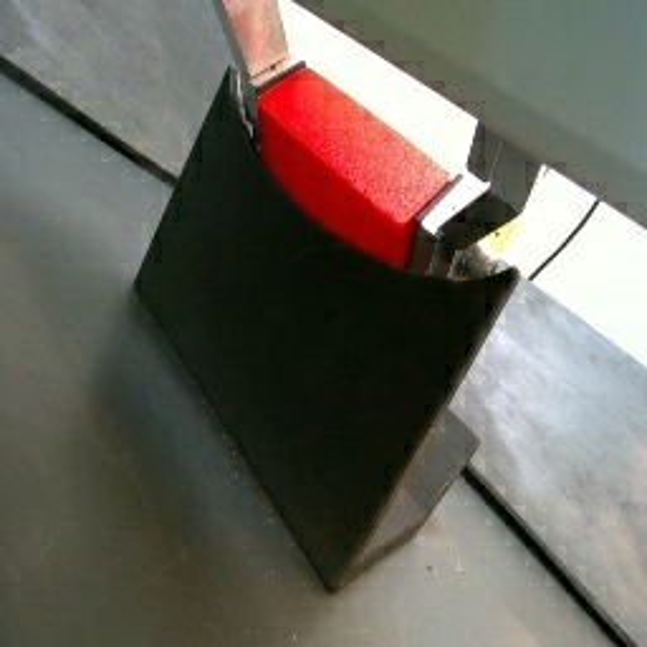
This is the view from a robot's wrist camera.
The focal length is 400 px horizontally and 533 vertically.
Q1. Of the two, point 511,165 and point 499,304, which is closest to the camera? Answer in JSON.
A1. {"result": "point 499,304"}

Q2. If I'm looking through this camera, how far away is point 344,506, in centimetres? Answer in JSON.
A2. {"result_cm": 10.3}

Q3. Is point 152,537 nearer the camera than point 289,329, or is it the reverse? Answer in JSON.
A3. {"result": "point 152,537"}

